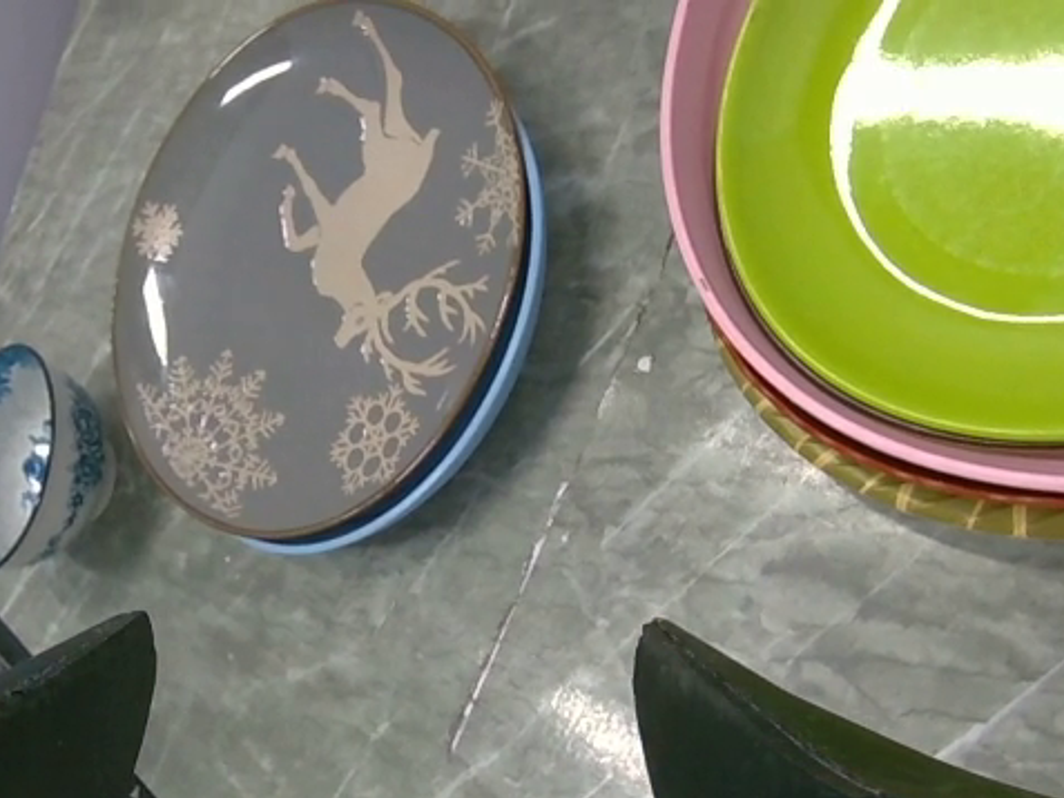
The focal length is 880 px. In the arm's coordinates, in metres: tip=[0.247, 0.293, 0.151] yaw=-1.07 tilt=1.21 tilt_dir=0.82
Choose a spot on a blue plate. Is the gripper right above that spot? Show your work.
Blue plate: pixel (487, 402)
Going straight down, the gripper lands at: (717, 676)
Offset right in the image ≈ -0.057 m
Offset up in the image ≈ 0.088 m
Image right, in the arm's axes = (cos(yaw), sin(yaw)) = (cos(-1.07), sin(-1.07)) = (0.480, -0.877)
Image up, in the arm's axes = (-sin(yaw), cos(yaw)) = (0.877, 0.480)
Move = offset right × image right + offset up × image up = -0.057 × (0.480, -0.877) + 0.088 × (0.877, 0.480) = (0.050, 0.092) m
Goal = tip + move = (0.247, 0.293) + (0.050, 0.092) = (0.297, 0.385) m
Length of the move = √(0.050² + 0.092²) = 0.105 m
Lined up (within 0.02 m)? 0.105 ≥ 0.02, so no
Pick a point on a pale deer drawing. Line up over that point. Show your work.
Pale deer drawing: pixel (398, 154)
Going straight down, the gripper lands at: (717, 676)
Offset right in the image ≈ -0.096 m
Offset up in the image ≈ 0.197 m
Image right, in the arm's axes = (cos(yaw), sin(yaw)) = (cos(-1.07), sin(-1.07)) = (0.480, -0.877)
Image up, in the arm's axes = (-sin(yaw), cos(yaw)) = (0.877, 0.480)
Move = offset right × image right + offset up × image up = -0.096 × (0.480, -0.877) + 0.197 × (0.877, 0.480) = (0.127, 0.179) m
Goal = tip + move = (0.247, 0.293) + (0.127, 0.179) = (0.374, 0.472) m
Length of the move = √(0.127² + 0.179²) = 0.219 m
Lined up before moving (within 0.02 m)? 0.219 ≥ 0.02, so no
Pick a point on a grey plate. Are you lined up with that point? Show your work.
Grey plate: pixel (320, 266)
Going straight down, the gripper lands at: (717, 676)
Offset right in the image ≈ -0.141 m
Offset up in the image ≈ 0.168 m
Image right, in the arm's axes = (cos(yaw), sin(yaw)) = (cos(-1.07), sin(-1.07)) = (0.480, -0.877)
Image up, in the arm's axes = (-sin(yaw), cos(yaw)) = (0.877, 0.480)
Move = offset right × image right + offset up × image up = -0.141 × (0.480, -0.877) + 0.168 × (0.877, 0.480) = (0.080, 0.204) m
Goal = tip + move = (0.247, 0.293) + (0.080, 0.204) = (0.327, 0.497) m
Length of the move = √(0.080² + 0.204²) = 0.219 m
Lined up (within 0.02 m)? 0.219 ≥ 0.02, so no
